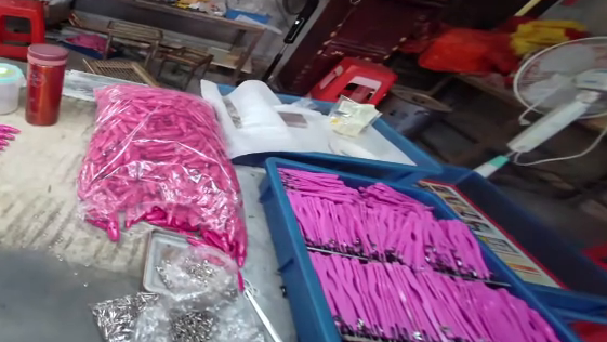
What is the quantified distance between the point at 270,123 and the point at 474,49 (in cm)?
215.5

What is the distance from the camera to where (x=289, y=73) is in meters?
2.941

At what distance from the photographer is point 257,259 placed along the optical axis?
1.660ft

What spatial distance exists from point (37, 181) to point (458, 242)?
1.928 ft

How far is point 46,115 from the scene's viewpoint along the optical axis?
472mm

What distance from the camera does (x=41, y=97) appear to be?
1.425 ft

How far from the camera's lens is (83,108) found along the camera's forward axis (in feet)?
1.892

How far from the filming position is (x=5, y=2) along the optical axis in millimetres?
1235

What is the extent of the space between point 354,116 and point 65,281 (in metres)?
0.792

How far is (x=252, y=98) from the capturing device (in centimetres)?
75.7

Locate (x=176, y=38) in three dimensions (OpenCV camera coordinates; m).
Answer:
(-0.992, -1.531, 2.698)

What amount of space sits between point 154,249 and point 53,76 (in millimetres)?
377

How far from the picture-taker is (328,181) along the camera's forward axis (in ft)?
2.053

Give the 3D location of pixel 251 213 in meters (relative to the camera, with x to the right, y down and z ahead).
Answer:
(-0.079, 0.091, 0.577)

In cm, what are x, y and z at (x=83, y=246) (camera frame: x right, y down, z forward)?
(-24.7, 13.1, 36.8)

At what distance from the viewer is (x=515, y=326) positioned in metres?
0.531
